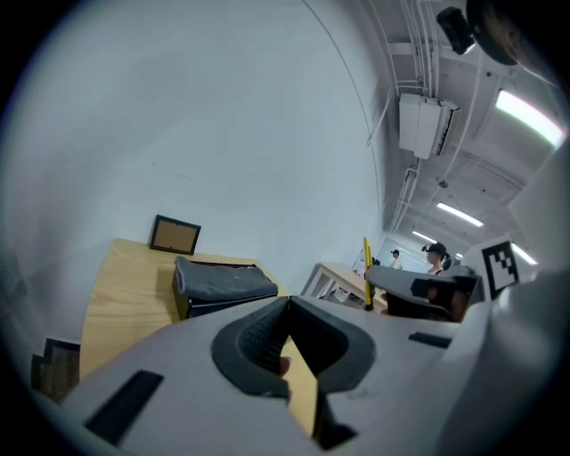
What's the distance to the box near (x=207, y=310) from the camera position? Tell me briefly.
Around 205mm.

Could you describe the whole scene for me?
This is a wide fisheye view from a gripper pointed towards a light wooden table beside a plain pale wall. On the table are a small dark-framed object and a container with grey fabric draped over it. To the right, the room opens up, with people in dark caps in the background and lit ceiling lights among exposed pipes.

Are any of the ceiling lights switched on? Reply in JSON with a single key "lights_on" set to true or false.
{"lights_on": true}

Estimate the camera's range to the surface at (x=393, y=232). Tell me briefly.
4493mm from the camera.

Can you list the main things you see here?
I can see a black and grey gripper, a wooden table, a dark-framed object against the wall, a container with grey fabric over it, a yellow upright object, people in the background, and ceiling lights and pipes.

